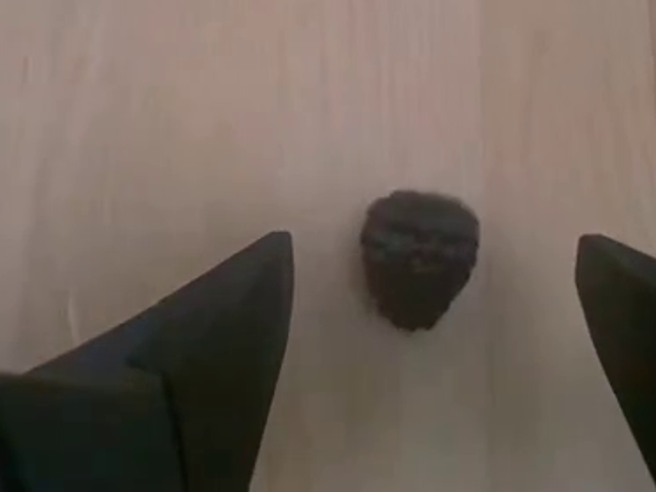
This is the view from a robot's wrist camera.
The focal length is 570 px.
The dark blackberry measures 2.4 centimetres across.
